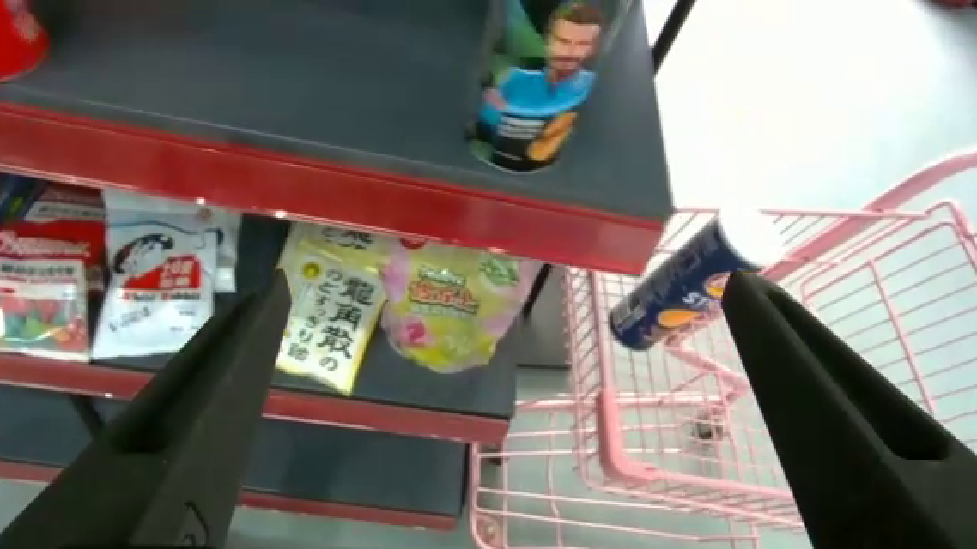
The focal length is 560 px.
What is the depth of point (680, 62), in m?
2.082
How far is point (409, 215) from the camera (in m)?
0.335
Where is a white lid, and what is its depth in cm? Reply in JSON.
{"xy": [752, 237], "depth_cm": 51.6}
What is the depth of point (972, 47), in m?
2.465
